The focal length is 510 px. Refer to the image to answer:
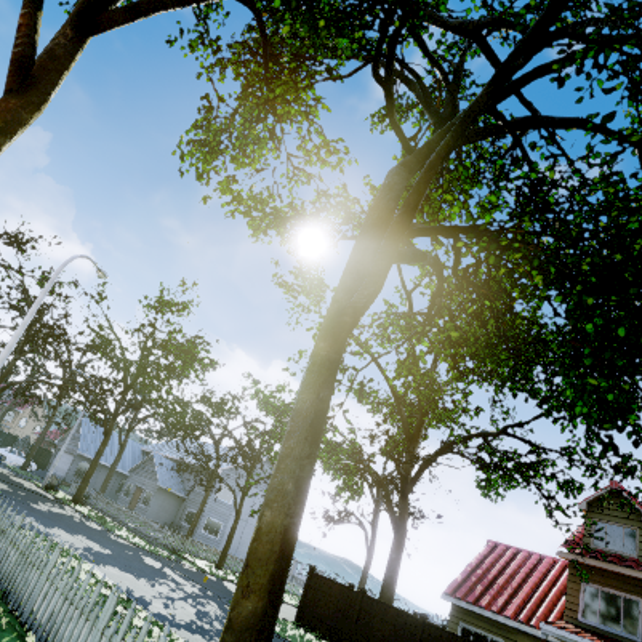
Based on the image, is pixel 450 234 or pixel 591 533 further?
pixel 591 533

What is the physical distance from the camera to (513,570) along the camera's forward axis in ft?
87.6

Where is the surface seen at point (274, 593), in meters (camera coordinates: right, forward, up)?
(-0.80, 8.39, -4.20)

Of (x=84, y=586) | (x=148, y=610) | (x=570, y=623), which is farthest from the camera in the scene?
(x=570, y=623)

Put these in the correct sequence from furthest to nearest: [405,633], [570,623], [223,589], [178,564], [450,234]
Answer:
[178,564] → [223,589] → [570,623] → [405,633] → [450,234]

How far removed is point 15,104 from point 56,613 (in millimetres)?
10543

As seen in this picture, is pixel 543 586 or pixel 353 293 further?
pixel 543 586

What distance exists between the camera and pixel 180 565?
26.3 metres

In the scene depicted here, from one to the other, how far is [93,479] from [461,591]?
125 feet

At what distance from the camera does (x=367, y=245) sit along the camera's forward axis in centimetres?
1087

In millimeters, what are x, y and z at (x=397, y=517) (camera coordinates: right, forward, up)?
(3478, 26520, -9361)

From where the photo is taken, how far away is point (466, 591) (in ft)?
84.4

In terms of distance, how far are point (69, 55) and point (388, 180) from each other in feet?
28.7

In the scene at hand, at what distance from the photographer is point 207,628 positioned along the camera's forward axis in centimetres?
1389

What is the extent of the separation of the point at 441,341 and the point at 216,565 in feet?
68.9

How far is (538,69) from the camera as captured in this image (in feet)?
40.2

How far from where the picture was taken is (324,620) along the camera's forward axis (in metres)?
22.8

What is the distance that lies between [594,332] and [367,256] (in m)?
4.28

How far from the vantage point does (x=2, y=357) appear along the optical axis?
47.3 feet

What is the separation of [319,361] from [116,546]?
17.6m

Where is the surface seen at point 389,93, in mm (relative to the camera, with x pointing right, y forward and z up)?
(1649, 12608, 5706)

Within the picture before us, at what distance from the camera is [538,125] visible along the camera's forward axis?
564 inches
